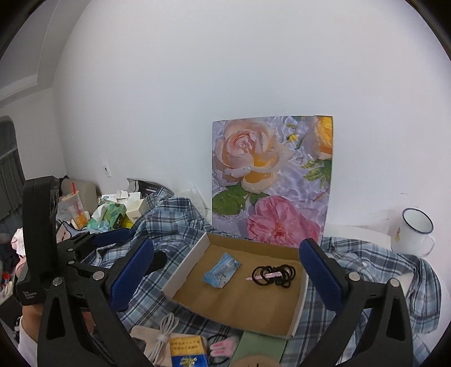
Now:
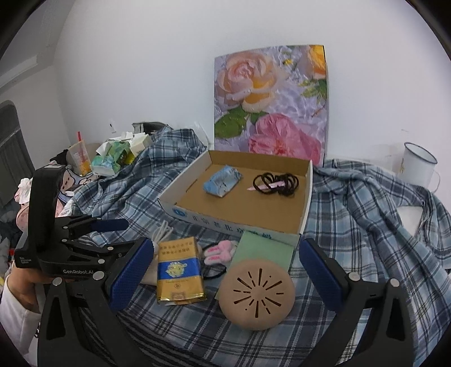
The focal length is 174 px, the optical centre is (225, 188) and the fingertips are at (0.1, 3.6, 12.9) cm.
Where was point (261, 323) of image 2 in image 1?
out of view
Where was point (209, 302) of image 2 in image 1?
out of view
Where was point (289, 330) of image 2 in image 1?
out of view
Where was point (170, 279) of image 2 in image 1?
out of view
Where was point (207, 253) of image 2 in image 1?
[212, 347]
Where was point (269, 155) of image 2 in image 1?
[268, 240]
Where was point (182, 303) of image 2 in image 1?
out of view
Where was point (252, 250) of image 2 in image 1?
[251, 347]
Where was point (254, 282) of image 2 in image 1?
out of view
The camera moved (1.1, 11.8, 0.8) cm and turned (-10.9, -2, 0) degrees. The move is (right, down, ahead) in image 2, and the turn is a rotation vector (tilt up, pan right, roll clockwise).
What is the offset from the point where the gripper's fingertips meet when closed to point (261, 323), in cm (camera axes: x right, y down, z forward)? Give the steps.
In image 1: out of view, so can't triangulate
Depth by eye ~ 12.8 cm
Right of the camera ~ 3.6 cm
Down from the camera ~ 13.1 cm
From the fingertips = (right, down, depth) - fingertips = (3.6, 13.1, 12.8) - (0.1, 3.6, 12.9) = (3.5, 9.5, -0.1) cm
Is that point where the fingertips would close? no
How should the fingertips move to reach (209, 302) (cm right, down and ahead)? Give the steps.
In image 1: out of view, so can't triangulate
Depth by eye ~ 17.0 cm
Right of the camera ~ -1.8 cm
Down from the camera ~ 13.2 cm
From the fingertips = (right, down, depth) - fingertips = (-1.8, 13.2, 17.0) - (0.1, 3.6, 12.9) = (-1.9, 9.6, 4.1) cm
Is that point where the fingertips would close? no
